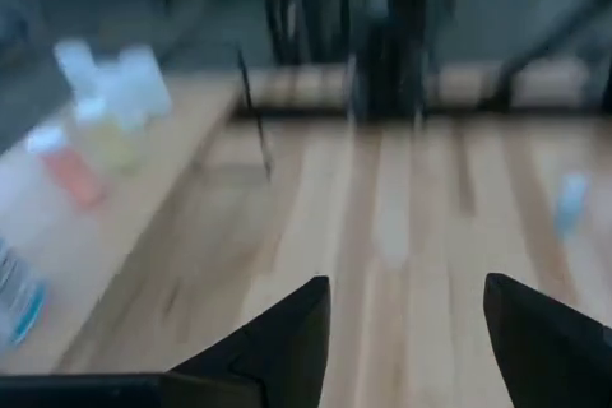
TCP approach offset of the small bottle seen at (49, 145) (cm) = 20.5
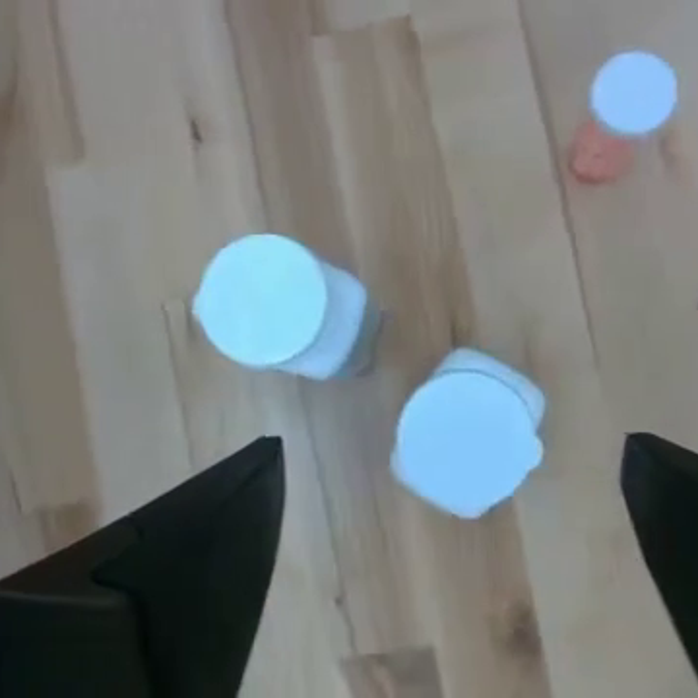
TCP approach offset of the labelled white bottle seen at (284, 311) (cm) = 7.9
